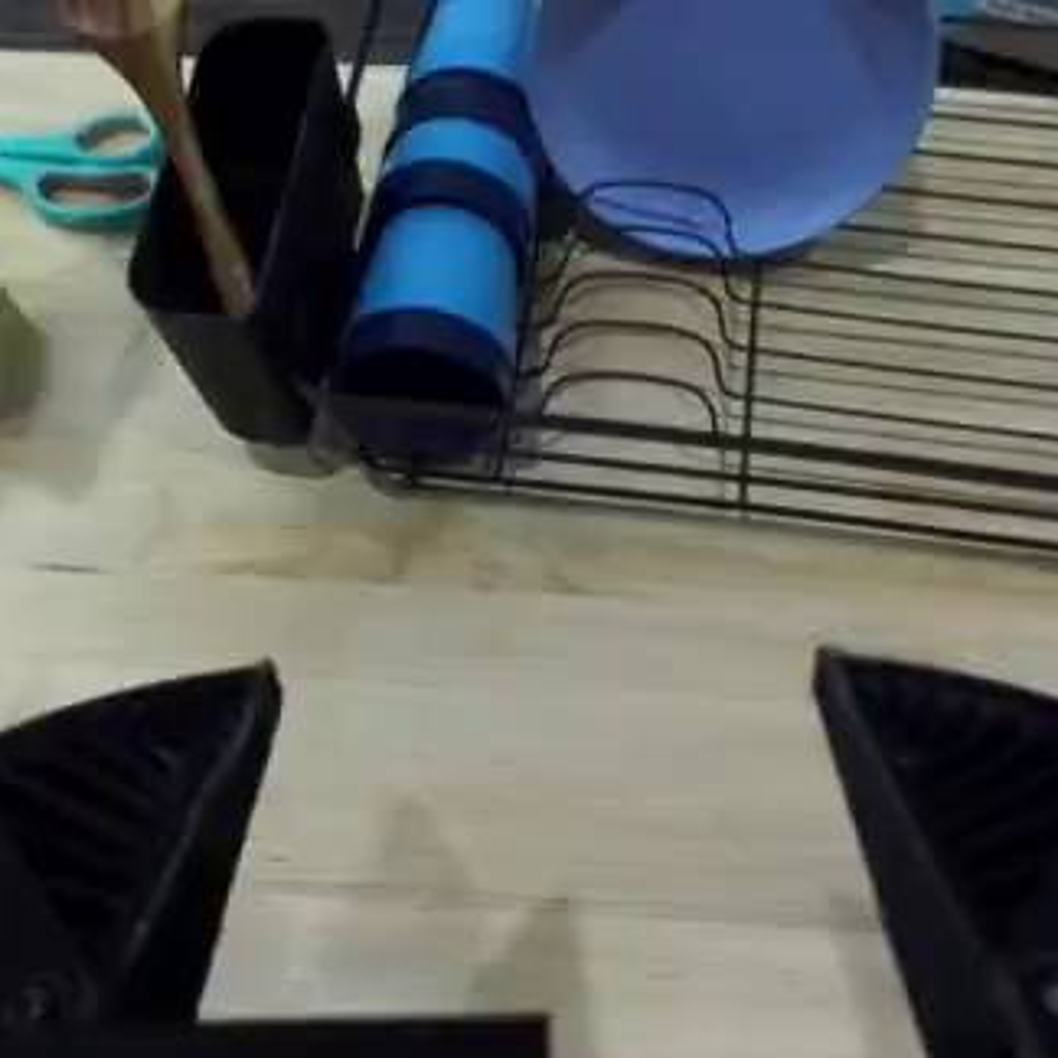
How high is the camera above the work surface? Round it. 49 centimeters.
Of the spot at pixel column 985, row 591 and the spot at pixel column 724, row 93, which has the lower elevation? The spot at pixel column 985, row 591.
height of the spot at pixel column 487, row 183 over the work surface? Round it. 9 centimeters.
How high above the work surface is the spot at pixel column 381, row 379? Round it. 7 centimeters.
